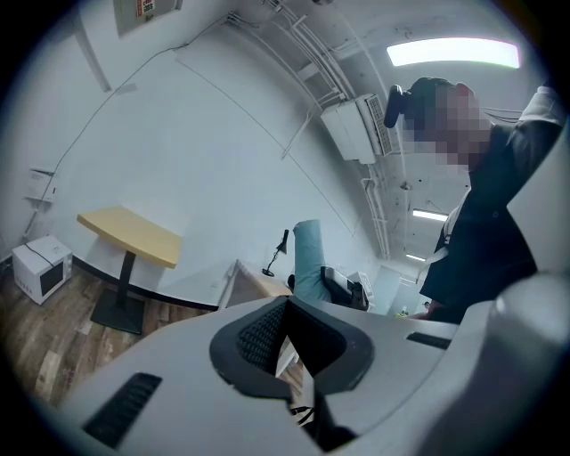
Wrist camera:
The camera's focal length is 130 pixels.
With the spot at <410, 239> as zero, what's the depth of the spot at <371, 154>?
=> -2.41 meters
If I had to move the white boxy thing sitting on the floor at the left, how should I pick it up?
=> With both hands, supporting it from underneath
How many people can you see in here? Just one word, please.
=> One
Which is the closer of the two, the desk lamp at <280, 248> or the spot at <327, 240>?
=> The desk lamp at <280, 248>
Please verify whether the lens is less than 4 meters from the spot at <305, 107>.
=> Yes
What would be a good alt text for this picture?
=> A fisheye view of a white-walled room with a wood floor, a pedestal table and someone in dark clothing at the right.
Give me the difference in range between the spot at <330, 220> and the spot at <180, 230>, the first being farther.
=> 1.34 meters
